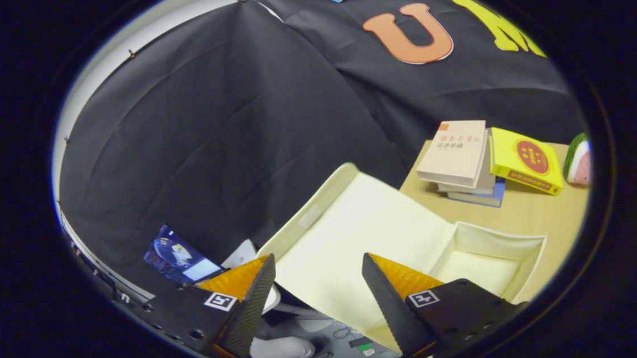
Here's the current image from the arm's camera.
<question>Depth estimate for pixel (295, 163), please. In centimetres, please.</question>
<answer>Approximately 77.9 centimetres.</answer>
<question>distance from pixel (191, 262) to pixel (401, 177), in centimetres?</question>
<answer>Approximately 114.4 centimetres.</answer>
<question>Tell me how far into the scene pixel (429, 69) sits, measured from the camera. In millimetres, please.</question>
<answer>Approximately 474 millimetres.</answer>
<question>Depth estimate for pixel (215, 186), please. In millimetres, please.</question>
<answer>Approximately 696 millimetres.</answer>
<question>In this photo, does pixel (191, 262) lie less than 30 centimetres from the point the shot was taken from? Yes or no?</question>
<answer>No.</answer>
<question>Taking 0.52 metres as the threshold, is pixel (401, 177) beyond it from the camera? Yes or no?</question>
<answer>Yes.</answer>
